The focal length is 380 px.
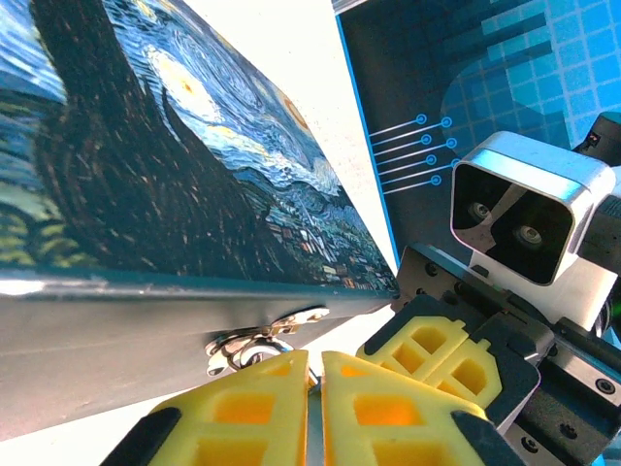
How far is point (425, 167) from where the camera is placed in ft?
2.23

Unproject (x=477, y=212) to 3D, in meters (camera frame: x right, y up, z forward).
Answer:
(0.061, 0.007, 0.137)

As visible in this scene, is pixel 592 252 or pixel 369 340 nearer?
pixel 592 252

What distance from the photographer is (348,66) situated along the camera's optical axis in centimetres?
68.5

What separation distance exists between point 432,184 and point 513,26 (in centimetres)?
27.8

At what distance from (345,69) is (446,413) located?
63.8 cm

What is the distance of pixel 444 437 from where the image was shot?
0.06m

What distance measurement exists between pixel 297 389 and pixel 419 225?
26.00 inches

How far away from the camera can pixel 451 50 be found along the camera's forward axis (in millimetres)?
637

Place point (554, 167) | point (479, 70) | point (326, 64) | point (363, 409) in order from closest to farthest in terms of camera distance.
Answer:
point (363, 409), point (554, 167), point (326, 64), point (479, 70)

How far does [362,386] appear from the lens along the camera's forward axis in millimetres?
71

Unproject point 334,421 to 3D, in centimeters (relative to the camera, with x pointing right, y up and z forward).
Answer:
(0.4, -3.1, 6.1)

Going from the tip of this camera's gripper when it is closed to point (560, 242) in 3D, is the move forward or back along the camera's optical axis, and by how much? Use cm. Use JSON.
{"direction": "forward", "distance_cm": 2.3}

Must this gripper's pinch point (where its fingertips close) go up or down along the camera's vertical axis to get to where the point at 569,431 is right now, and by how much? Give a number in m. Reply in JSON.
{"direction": "down", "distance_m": 0.042}

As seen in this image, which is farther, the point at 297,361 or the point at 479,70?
the point at 479,70

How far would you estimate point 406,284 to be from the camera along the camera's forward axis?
18.5cm

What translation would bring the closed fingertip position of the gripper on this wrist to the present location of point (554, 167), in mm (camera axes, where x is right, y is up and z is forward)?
(74, 54, 22)

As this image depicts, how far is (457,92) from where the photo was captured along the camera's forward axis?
64.2cm

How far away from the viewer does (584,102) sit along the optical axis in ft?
1.88

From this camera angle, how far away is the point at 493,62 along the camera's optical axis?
2.018 feet

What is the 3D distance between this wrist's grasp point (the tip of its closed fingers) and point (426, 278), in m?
0.10

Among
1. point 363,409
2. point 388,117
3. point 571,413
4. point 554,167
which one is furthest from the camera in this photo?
point 388,117

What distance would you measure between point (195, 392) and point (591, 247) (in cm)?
12.5

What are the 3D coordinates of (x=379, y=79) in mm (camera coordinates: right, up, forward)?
(128, 282, 692)

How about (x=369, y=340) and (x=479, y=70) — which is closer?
(x=369, y=340)

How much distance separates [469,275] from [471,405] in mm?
111

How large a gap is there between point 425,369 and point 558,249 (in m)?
0.06
